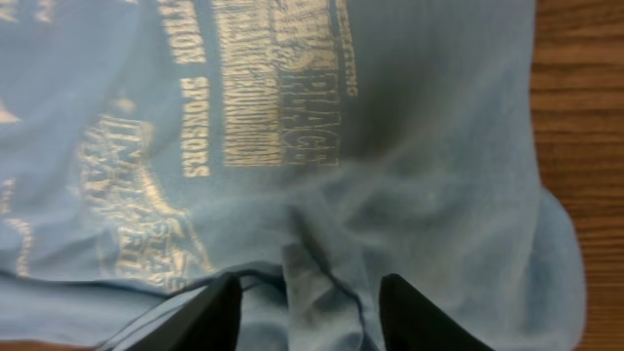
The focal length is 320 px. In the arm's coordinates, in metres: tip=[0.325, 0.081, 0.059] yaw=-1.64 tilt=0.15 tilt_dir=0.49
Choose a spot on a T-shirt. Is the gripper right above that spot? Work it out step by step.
T-shirt: at (283, 140)
Going straight down, the gripper lands at: (319, 209)
Gap right in the image ~ -0.017 m
Gap up in the image ~ 0.033 m
Image right, in the arm's axes = (cos(yaw), sin(yaw)) = (cos(-1.64), sin(-1.64)) = (-0.069, -0.998)
Image up, in the arm's axes = (-sin(yaw), cos(yaw)) = (0.998, -0.069)
Move = gap right * image right + gap up * image up = -0.017 * (-0.069, -0.998) + 0.033 * (0.998, -0.069) = (0.034, 0.015) m
New position = tip + move = (0.325, 0.081) + (0.034, 0.015) = (0.359, 0.096) m
Length of the move = sqrt(0.034**2 + 0.015**2) = 0.037 m
Lined up (within 0.02 m)? 0.037 >= 0.02, so no
